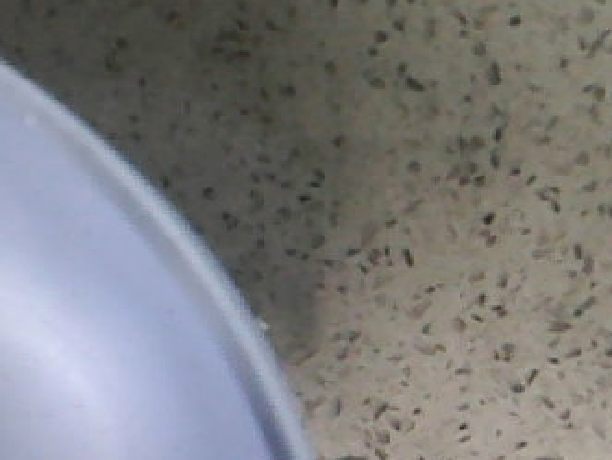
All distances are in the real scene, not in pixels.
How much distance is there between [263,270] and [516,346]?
4.5cm

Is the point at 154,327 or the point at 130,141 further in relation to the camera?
the point at 130,141

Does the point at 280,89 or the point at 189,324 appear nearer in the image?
the point at 189,324

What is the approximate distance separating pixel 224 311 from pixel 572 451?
6.6 cm

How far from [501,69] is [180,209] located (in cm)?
5.9

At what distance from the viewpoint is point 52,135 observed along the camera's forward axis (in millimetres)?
115

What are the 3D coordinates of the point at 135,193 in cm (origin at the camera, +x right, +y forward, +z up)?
(-2.3, 12.1, 0.5)

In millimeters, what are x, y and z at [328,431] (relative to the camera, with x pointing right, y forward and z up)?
(4, 156, -35)

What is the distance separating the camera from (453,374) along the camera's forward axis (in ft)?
0.50

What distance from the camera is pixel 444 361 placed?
0.502 feet

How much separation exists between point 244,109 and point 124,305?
4.1 centimetres

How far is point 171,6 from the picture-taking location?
0.15 meters

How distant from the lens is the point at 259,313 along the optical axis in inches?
6.14

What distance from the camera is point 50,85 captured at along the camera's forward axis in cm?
15.8

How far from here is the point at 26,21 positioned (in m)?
0.16

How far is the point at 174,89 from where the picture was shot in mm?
155

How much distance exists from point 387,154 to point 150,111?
4.1 cm

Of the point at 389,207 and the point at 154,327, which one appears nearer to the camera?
the point at 154,327

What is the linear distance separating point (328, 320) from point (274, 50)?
1.82 inches

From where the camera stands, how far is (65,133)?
0.378 feet

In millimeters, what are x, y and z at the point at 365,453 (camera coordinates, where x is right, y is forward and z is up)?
(10, 155, -39)
